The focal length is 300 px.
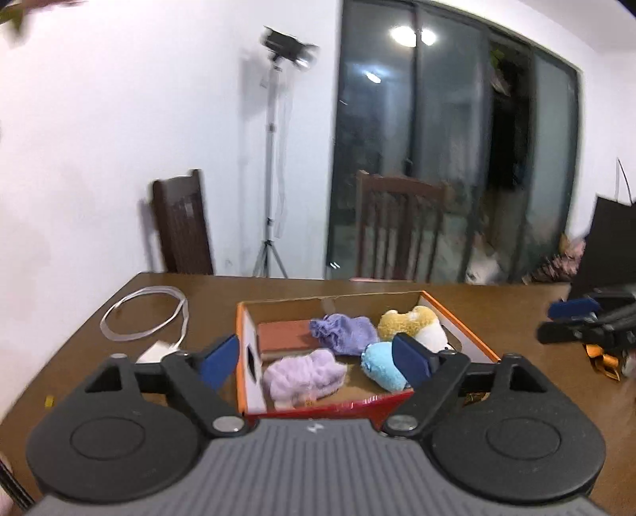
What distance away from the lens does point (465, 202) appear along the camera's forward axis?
6.763ft

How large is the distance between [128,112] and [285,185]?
1.348 meters

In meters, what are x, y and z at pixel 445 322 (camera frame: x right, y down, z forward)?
(0.207, 0.092, 0.439)

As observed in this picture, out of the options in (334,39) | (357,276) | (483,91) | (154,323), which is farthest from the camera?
(483,91)

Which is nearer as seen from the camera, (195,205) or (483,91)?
(195,205)

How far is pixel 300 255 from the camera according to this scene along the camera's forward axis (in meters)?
2.037

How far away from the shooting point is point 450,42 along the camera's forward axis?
1.586 metres

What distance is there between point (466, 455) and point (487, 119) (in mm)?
2420

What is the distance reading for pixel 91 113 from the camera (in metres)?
0.403

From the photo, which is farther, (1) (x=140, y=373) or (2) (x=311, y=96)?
(2) (x=311, y=96)

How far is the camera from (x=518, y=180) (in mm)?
2777

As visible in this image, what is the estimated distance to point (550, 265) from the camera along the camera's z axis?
1760 millimetres

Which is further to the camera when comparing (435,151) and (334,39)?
(435,151)

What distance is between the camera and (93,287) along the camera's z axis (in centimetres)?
49.1

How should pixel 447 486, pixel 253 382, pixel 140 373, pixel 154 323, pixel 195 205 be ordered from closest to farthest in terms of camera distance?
1. pixel 447 486
2. pixel 140 373
3. pixel 253 382
4. pixel 154 323
5. pixel 195 205

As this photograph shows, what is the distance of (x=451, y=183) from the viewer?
6.593 feet

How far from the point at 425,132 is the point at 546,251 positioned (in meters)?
1.664

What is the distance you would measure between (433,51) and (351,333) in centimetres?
220.1

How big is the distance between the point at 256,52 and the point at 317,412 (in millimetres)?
1984

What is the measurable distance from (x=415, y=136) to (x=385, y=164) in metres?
0.301

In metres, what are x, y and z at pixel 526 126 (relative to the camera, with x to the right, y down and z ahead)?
(2.348, -1.563, 2.437)

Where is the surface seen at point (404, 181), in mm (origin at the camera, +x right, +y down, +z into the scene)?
(381, -366, 1209)

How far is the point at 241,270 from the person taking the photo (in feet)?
6.626
